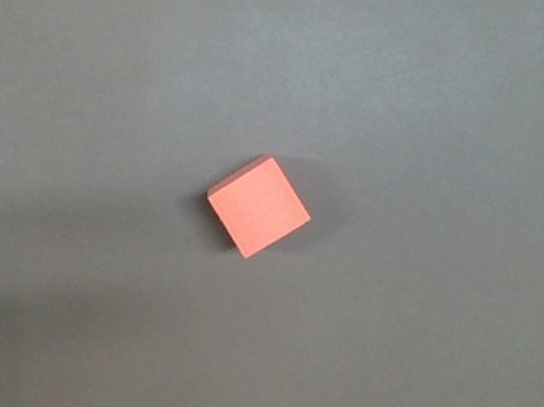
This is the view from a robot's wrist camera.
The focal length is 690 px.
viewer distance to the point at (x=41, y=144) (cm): 58.9
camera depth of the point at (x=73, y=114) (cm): 58.9
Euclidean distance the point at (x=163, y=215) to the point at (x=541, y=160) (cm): 33.3
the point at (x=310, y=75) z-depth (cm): 60.7
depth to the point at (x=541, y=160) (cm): 63.6
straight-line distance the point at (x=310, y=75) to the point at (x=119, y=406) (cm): 34.8
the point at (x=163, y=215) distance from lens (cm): 60.8
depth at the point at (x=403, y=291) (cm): 63.8
